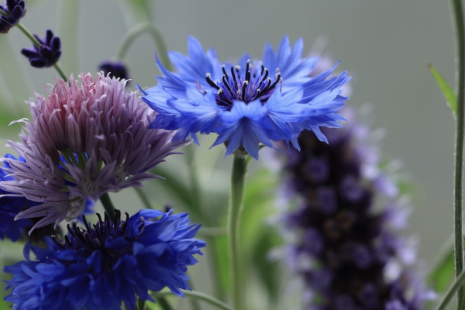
How wide is the pink chive flower at [84, 148], for grasping purposes (cm)? Answer: 3.2
Need depth of the pink chive flower at [84, 148] from the camera. I need it in cm. Answer: 21.0
